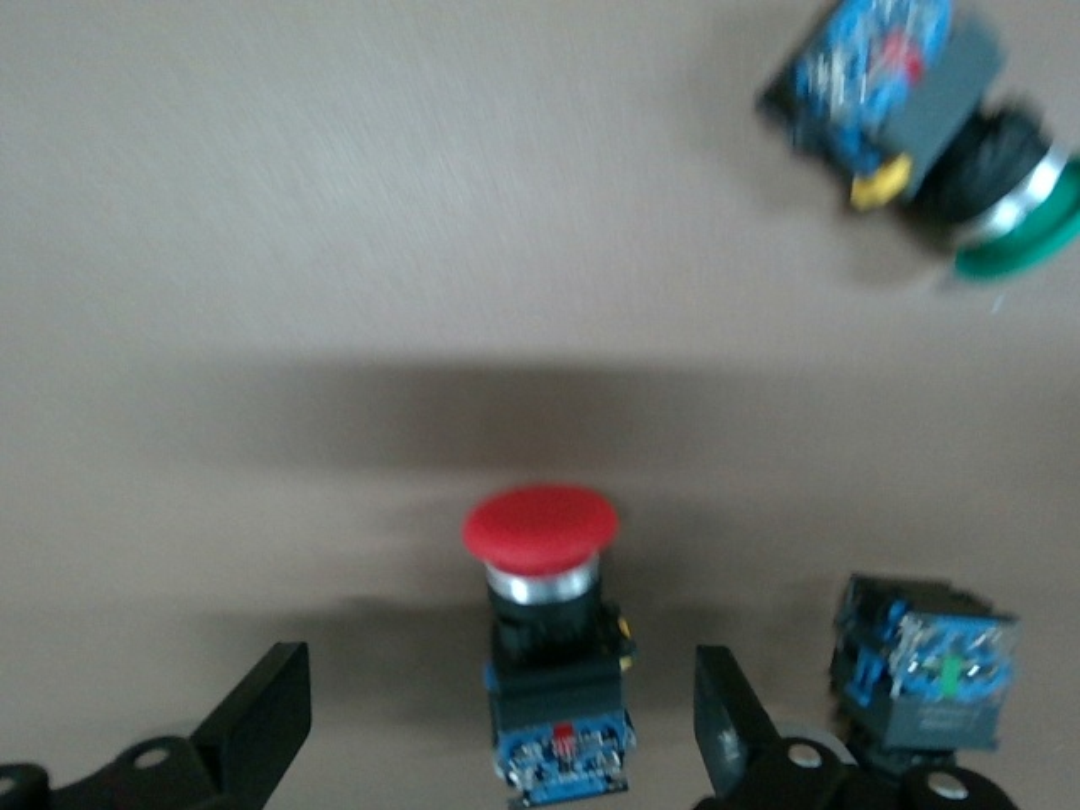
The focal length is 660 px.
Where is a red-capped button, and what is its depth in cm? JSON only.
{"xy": [542, 530], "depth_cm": 15.5}
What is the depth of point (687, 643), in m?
0.192
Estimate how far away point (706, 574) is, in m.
0.189
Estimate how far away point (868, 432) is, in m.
0.187
